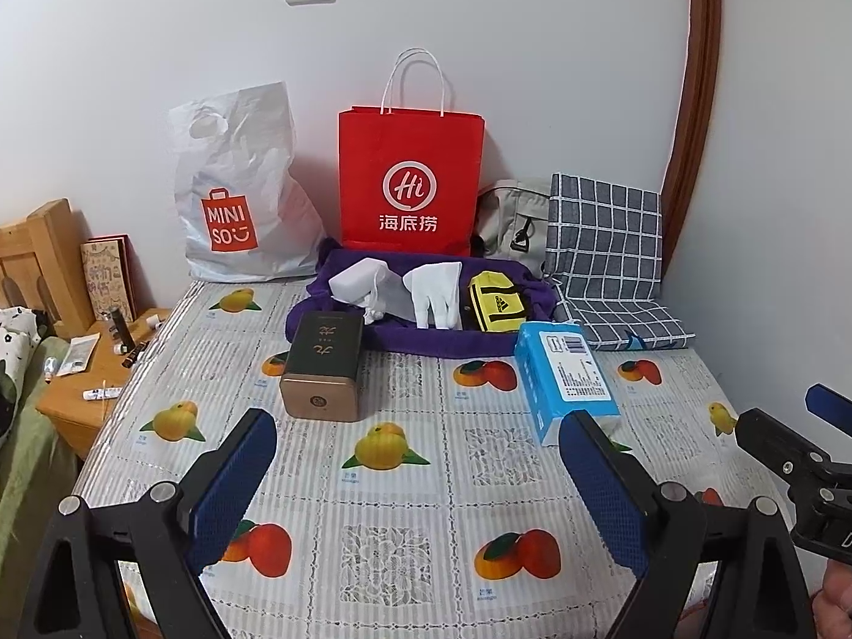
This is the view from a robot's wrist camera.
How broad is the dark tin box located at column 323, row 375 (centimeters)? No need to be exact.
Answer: 8cm
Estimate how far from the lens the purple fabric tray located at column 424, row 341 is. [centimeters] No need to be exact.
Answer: 48cm
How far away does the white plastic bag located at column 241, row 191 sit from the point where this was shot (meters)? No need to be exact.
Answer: 0.47m
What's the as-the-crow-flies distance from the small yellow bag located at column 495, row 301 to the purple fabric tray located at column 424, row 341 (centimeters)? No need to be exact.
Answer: 13cm
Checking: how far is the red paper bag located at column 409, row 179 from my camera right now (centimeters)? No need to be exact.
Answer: 57cm
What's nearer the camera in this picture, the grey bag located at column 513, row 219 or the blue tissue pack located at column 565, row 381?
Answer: the blue tissue pack
